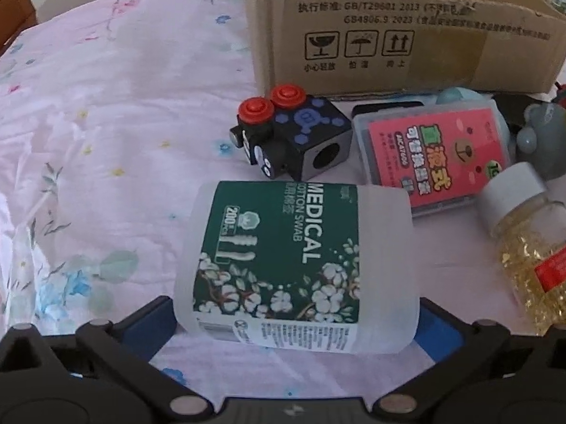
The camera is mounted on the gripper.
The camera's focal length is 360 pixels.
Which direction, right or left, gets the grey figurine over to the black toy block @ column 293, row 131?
left
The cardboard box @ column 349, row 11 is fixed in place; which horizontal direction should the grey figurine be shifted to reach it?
left
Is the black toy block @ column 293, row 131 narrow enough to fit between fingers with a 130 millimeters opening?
yes
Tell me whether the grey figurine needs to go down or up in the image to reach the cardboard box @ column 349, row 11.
up
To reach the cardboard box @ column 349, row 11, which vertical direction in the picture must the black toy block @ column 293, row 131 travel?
up
